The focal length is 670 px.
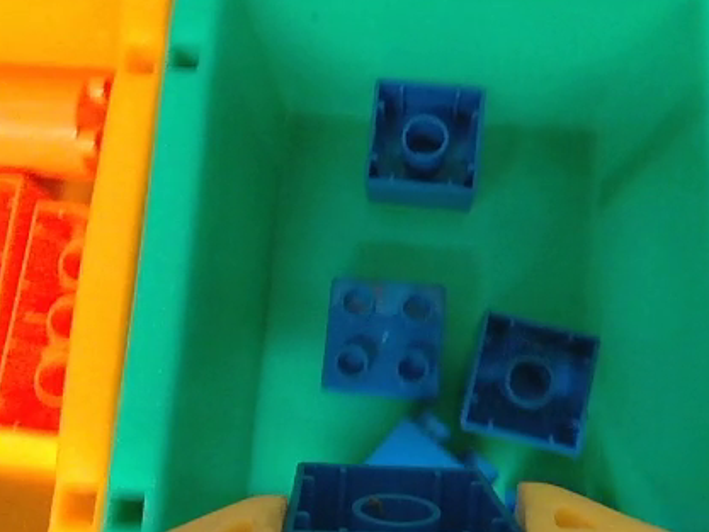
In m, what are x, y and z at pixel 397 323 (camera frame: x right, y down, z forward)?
(0.012, 0.016, 0.179)

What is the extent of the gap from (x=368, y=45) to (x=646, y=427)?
0.116 meters

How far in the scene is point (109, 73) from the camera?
19.5cm

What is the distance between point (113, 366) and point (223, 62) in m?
0.067

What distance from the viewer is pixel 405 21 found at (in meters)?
0.159

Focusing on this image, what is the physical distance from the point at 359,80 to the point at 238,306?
2.87 inches

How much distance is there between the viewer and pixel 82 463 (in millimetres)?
124

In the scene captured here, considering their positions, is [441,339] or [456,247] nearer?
[441,339]

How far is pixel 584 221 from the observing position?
0.659ft

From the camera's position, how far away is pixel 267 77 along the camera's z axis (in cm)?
18.1

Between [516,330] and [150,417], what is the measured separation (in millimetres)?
98

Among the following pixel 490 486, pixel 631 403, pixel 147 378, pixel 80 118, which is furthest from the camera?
pixel 80 118

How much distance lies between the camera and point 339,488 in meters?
0.093

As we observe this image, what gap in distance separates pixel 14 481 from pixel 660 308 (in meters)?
0.185

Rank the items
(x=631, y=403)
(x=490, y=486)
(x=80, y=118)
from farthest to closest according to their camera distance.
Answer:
1. (x=80, y=118)
2. (x=631, y=403)
3. (x=490, y=486)

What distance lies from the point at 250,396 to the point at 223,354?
0.037 m

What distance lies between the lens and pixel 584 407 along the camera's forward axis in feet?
0.554

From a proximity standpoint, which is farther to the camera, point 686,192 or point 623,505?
point 623,505

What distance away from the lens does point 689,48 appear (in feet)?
0.454

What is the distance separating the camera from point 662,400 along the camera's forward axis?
0.142 meters

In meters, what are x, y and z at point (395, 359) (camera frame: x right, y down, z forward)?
(0.011, 0.025, 0.177)

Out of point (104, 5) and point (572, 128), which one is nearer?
point (104, 5)

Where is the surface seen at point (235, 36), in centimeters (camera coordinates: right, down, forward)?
(-2.7, -5.2, 15.2)
